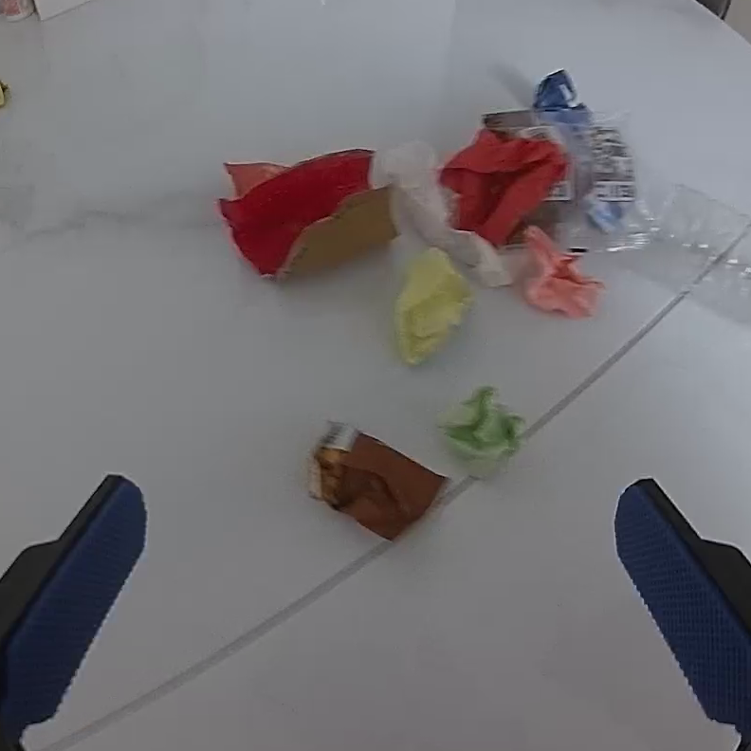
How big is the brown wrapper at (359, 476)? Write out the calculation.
Actual span ≈ 6.1 cm
Opposite edges: (313, 451), (424, 513)
Span in pixels = √((424 - 313)² + (513 - 451)²) = 127 px
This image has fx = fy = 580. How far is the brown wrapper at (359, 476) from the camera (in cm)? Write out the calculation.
Depth = focal length × actual span / span in pixels = 580 × 6.1 / 127 = 27.9 cm
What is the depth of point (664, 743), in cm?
21.1
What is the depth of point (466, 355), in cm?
32.4
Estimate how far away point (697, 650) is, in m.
0.071
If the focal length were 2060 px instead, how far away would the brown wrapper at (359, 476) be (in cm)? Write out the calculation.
Depth = focal length × actual span / span in pixels = 2060 × 6.1 / 127 = 98.9 cm
